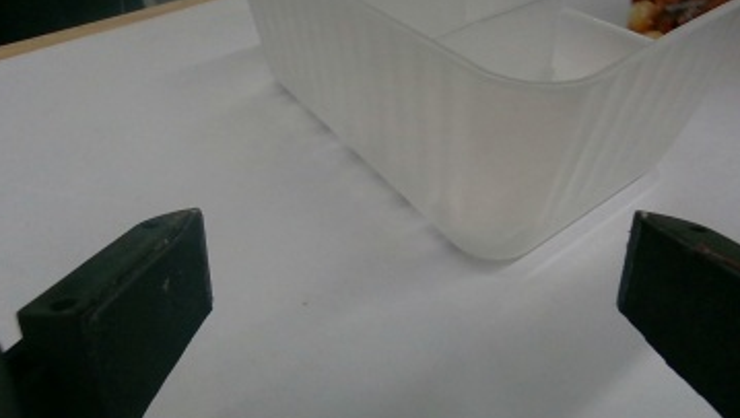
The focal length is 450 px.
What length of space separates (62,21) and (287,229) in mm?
1532

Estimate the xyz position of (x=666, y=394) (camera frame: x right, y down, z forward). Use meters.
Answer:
(0.100, 0.062, 0.150)

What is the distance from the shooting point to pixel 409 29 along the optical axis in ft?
0.474

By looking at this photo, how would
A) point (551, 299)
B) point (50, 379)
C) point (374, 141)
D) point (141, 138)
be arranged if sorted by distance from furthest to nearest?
point (141, 138), point (374, 141), point (551, 299), point (50, 379)

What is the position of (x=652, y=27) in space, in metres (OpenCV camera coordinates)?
(0.200, -0.129, 0.311)

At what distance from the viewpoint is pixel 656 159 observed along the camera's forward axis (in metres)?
0.206

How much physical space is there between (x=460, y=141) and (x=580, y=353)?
8.8 cm

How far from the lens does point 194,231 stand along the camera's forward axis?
0.290 feet

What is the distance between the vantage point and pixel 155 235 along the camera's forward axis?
0.080 metres

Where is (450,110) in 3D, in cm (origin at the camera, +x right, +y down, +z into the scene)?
(2.7, -3.3, 14.7)

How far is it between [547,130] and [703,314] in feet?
0.240

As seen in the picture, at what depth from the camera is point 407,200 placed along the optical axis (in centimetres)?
21.1

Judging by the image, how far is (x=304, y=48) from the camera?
224 mm

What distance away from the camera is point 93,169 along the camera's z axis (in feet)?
0.795

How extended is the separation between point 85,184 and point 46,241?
0.040 meters

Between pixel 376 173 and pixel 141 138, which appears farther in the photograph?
pixel 141 138

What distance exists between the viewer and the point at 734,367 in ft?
0.219

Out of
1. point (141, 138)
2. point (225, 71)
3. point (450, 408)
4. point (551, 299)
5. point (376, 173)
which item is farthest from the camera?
point (225, 71)

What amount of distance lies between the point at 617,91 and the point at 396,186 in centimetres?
10.3

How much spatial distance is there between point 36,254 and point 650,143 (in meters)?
0.274

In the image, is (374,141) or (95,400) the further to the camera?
(374,141)

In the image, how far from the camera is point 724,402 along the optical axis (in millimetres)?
70

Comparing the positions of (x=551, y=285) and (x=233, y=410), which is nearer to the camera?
(x=233, y=410)
